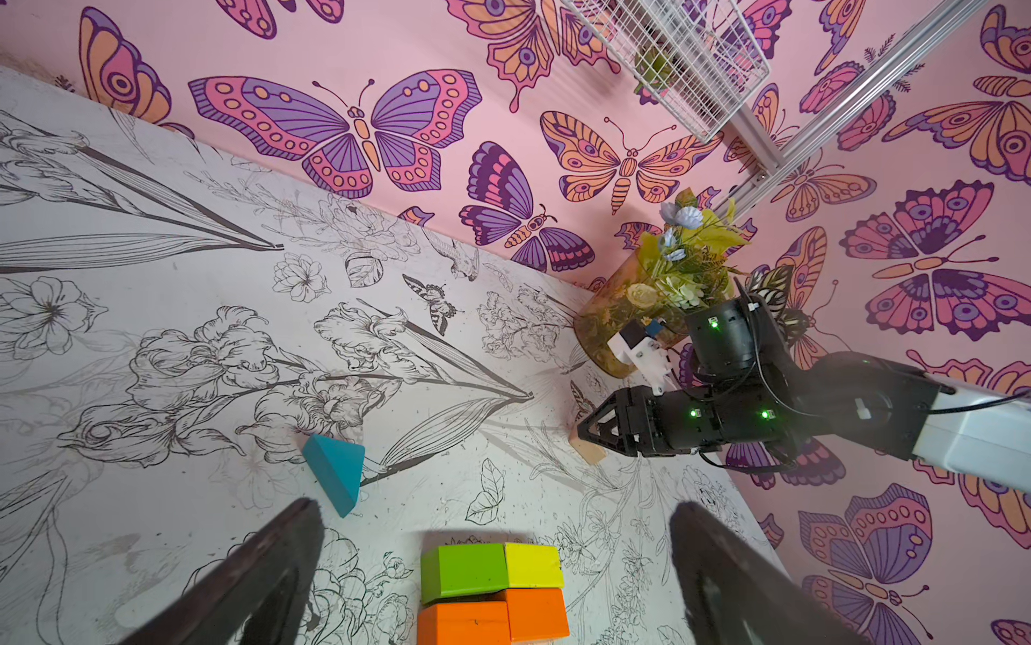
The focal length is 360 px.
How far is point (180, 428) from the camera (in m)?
0.25
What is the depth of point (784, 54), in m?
0.58
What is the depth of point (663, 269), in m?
0.58
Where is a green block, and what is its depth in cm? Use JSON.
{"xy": [463, 570], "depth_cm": 27.0}
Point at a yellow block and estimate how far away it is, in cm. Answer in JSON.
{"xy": [535, 565], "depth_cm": 30.7}
